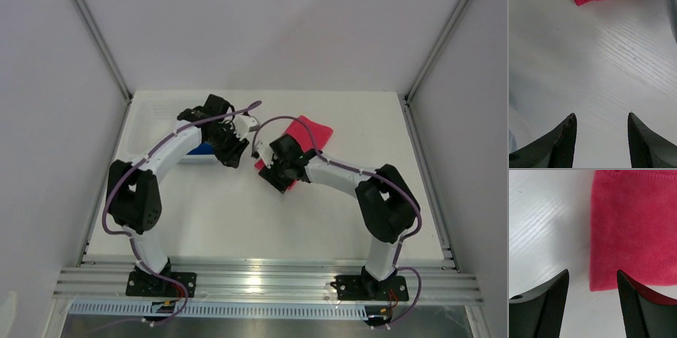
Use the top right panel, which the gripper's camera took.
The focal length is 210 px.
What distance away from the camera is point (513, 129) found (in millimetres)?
232

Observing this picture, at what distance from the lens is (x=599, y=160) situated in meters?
0.289

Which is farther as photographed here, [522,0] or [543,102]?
[543,102]

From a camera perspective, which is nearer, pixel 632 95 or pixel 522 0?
pixel 522 0

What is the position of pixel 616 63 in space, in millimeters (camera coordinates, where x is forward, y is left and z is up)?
(250, -28, 24)

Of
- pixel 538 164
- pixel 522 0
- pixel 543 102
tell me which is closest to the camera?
pixel 538 164

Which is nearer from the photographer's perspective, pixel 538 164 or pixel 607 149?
pixel 538 164

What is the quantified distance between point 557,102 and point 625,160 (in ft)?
0.419

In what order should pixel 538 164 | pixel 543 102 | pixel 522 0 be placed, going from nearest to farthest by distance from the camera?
pixel 538 164
pixel 522 0
pixel 543 102

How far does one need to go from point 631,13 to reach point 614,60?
55mm

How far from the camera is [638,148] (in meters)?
0.101

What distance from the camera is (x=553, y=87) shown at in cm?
25.3

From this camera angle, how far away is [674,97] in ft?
0.878

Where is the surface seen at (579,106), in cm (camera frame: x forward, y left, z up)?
(26.2, 1.6, -2.7)

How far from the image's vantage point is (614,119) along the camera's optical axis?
0.889 feet

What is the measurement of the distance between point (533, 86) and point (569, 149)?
14.8 cm

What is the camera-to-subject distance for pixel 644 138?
96mm

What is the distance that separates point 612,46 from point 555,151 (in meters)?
0.177

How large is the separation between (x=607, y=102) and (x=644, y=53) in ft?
0.241

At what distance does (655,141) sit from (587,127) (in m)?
0.184

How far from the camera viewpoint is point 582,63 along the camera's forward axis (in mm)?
247

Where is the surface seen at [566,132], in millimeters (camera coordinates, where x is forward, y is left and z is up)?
(109, 14, -25)

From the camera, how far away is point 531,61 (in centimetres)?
24.2
